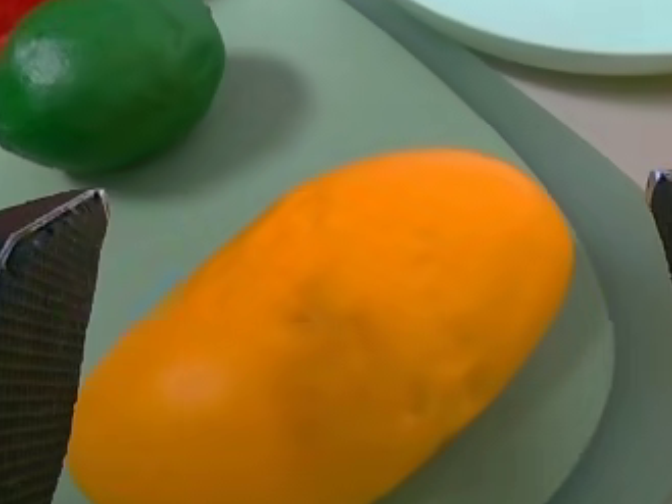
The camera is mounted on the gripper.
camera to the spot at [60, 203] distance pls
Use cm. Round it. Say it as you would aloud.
Nine centimetres
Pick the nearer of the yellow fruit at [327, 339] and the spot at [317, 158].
The yellow fruit at [327, 339]
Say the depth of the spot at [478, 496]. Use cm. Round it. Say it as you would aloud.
Eighteen centimetres
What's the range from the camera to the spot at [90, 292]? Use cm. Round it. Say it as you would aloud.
Nine centimetres
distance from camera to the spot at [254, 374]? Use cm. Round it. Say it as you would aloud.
Fifteen centimetres
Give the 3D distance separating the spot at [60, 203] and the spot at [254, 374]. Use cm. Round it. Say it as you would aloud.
Seven centimetres
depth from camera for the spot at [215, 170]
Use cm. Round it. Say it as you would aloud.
Twenty-four centimetres
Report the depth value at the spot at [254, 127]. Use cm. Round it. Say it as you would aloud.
Twenty-five centimetres
